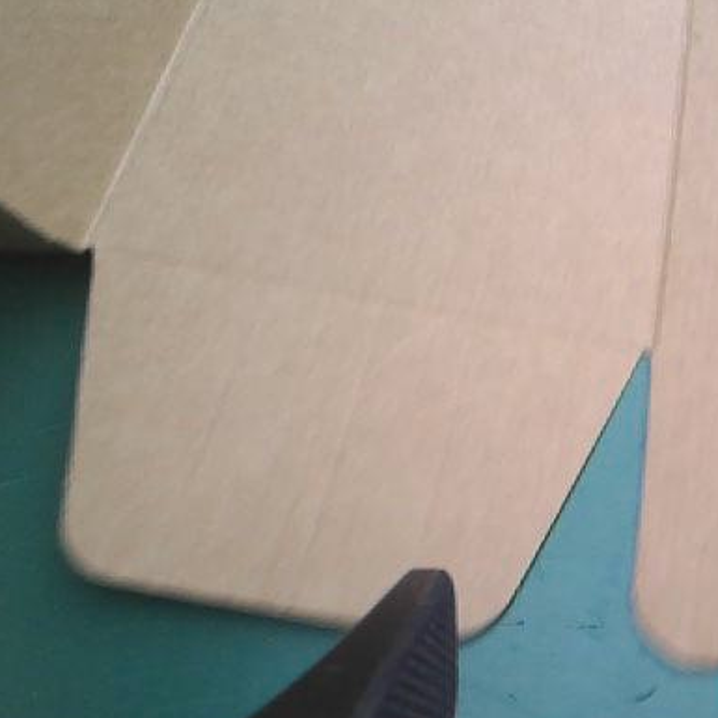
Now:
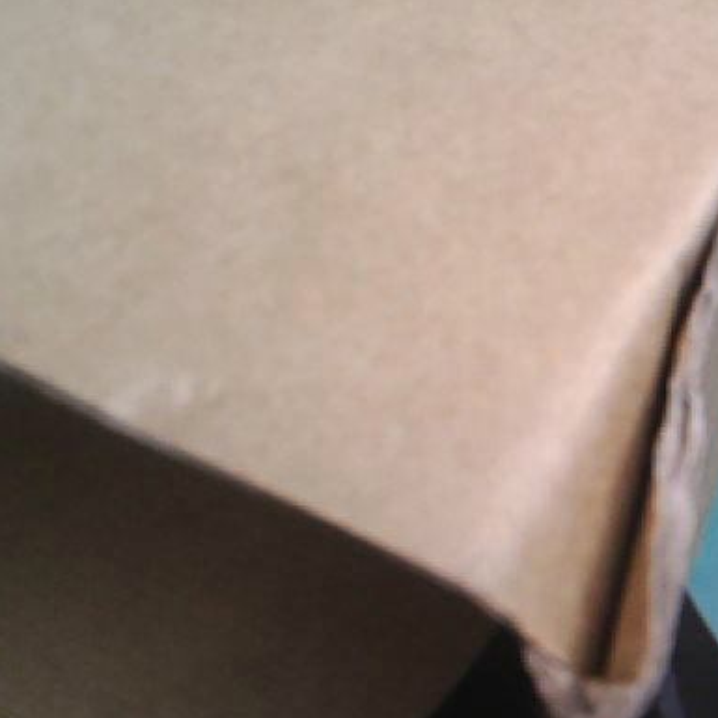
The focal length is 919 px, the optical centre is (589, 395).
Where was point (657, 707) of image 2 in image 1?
on the gripper
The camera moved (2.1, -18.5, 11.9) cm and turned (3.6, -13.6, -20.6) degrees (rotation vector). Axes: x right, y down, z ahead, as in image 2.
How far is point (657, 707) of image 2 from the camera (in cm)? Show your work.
Match in image 1: it moves with the camera, so can't triangulate
Depth by eye ≈ 8.6 cm
